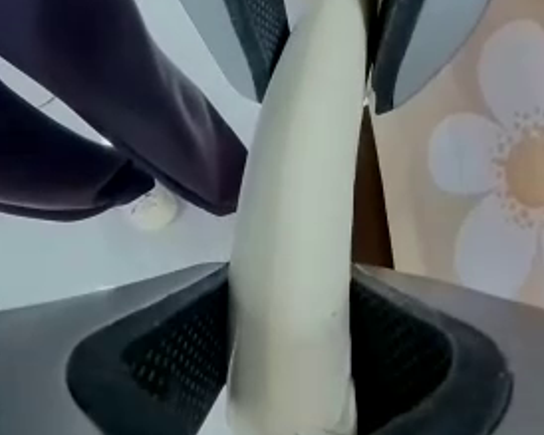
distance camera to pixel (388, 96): 8.8 centimeters
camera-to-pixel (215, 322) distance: 9.5 centimeters
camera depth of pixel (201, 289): 9.0 centimeters
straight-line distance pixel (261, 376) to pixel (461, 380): 5.2 centimeters
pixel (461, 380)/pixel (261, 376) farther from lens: pixel (261, 376)
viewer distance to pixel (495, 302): 7.2 centimeters
